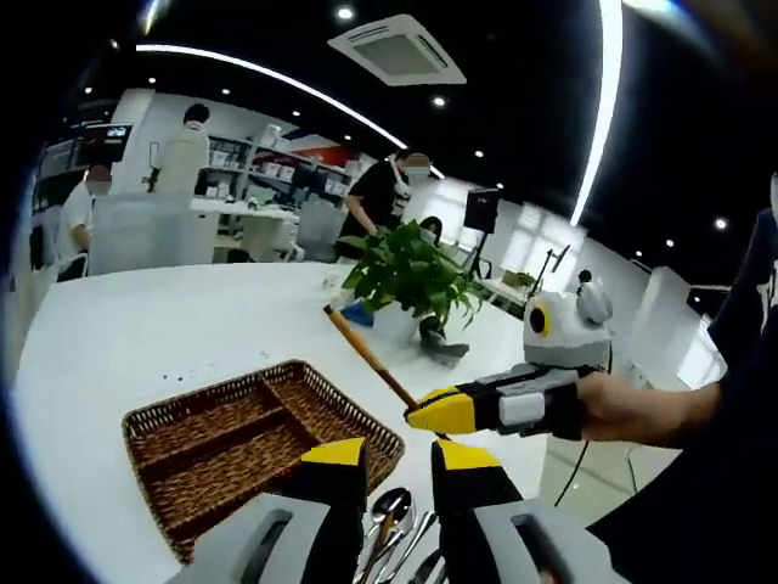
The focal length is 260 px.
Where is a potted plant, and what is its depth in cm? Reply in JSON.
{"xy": [406, 280], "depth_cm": 61.2}
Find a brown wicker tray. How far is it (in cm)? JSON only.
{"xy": [212, 447], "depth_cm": 22.8}
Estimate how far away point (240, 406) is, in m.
0.33
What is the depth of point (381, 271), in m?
0.64
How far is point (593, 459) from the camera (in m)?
1.55
